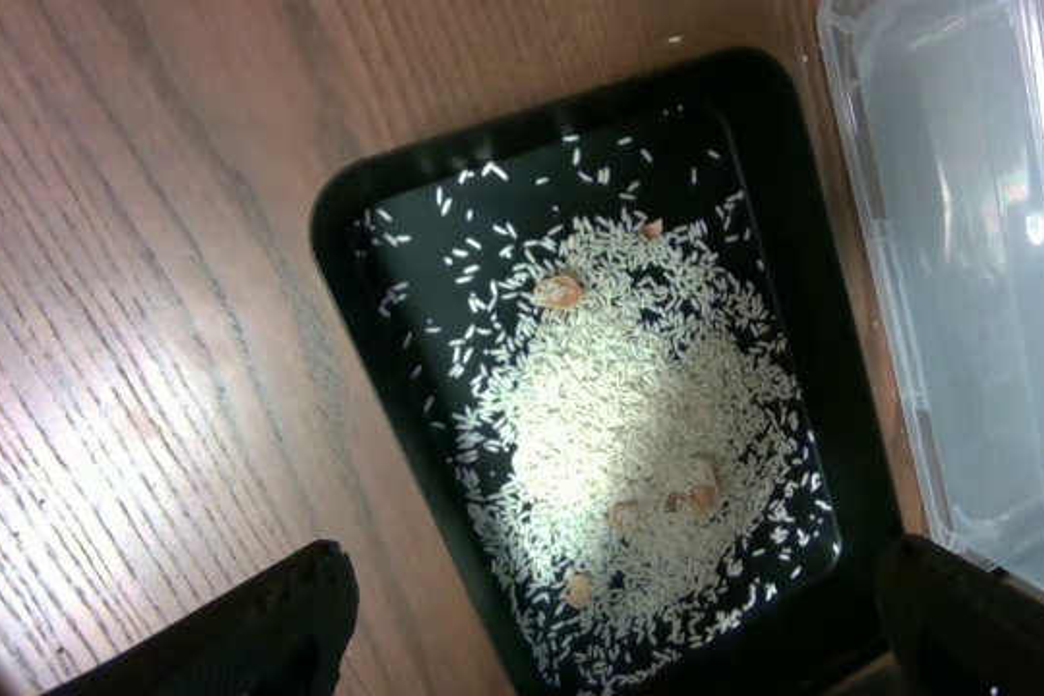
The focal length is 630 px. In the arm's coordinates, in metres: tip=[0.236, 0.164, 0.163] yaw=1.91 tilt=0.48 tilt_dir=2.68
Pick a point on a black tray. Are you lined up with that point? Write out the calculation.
Black tray: pixel (797, 644)
Spot straight below the gripper: (463, 378)
Gap right in the picture: about 0.164 m
Gap up in the picture: about -0.146 m
Picture right, in the arm's axes = (cos(yaw), sin(yaw)) = (cos(1.91), sin(1.91)) = (-0.333, 0.943)
Picture up, in the arm's axes = (-sin(yaw), cos(yaw)) = (-0.943, -0.333)
Move = gap right * picture right + gap up * picture up = 0.164 * (-0.333, 0.943) + (-0.146) * (-0.943, -0.333) = (0.083, 0.203) m
Goal = tip + move = (0.236, 0.164) + (0.083, 0.203) = (0.319, 0.367) m
Distance to move = sqrt(0.083^2 + 0.203^2) = 0.219 m
Lined up (within 0.02 m)? 0.219 >= 0.02, so no
